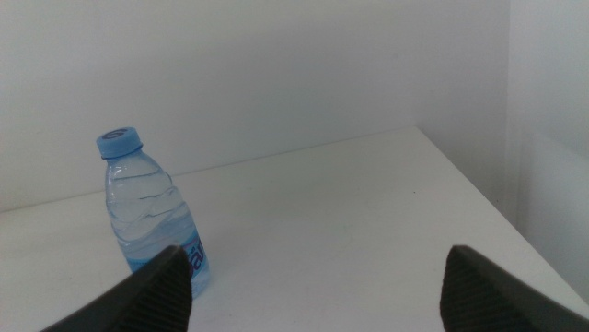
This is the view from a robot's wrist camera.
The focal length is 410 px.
fingertip distance (the bottle) - 25 cm
